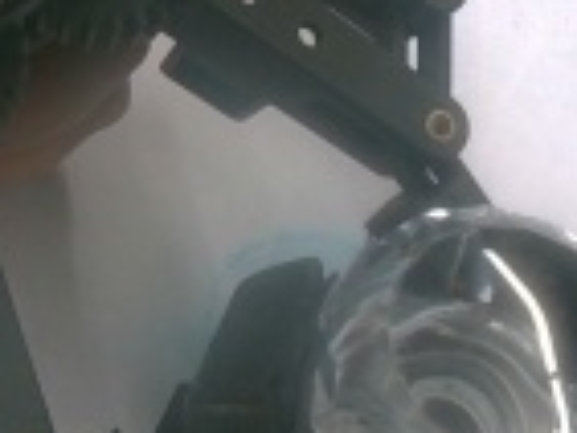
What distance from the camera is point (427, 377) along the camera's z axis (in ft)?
0.259

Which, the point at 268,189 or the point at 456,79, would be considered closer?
the point at 268,189

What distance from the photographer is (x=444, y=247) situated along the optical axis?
0.082m

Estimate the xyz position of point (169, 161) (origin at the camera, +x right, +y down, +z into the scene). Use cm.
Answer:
(-2.9, -1.3, 23.2)

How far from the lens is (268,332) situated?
0.291 feet

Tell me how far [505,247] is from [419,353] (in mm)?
13

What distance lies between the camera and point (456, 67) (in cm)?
25.5

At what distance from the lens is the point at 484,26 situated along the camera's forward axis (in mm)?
265

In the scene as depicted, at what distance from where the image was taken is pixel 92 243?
0.217 metres

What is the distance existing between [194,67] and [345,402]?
0.094 metres

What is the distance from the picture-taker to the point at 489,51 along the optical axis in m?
0.259

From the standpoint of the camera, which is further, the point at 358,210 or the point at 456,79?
the point at 456,79

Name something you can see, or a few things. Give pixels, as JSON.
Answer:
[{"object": "clear faceted knob", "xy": [484, 381]}]

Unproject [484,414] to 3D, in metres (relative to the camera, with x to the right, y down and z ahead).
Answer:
(0.018, 0.018, 0.077)

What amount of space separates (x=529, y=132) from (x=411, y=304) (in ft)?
0.555

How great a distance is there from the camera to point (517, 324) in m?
0.080

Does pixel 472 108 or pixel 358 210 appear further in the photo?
pixel 472 108
